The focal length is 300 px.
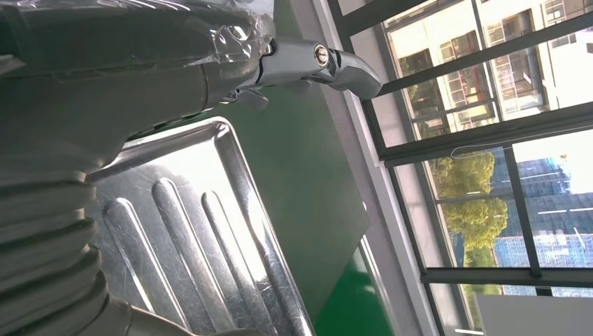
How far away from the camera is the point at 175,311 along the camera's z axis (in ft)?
0.878

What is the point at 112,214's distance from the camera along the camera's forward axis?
0.239 meters

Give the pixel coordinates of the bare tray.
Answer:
(188, 223)

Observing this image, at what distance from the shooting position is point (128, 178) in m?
0.252
